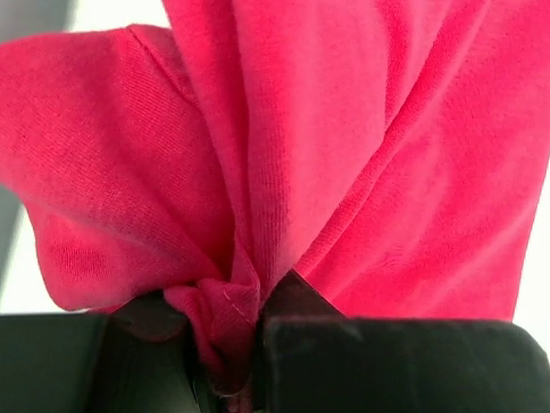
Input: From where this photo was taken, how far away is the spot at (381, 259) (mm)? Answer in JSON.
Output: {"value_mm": 153}
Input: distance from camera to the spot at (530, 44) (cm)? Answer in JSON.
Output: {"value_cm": 15.7}
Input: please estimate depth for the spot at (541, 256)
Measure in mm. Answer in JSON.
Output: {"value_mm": 200}
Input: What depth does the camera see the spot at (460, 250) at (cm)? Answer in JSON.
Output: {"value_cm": 16.1}
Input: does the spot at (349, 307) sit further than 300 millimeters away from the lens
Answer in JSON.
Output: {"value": false}
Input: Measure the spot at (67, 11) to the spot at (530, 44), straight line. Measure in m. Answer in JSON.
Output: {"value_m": 0.191}
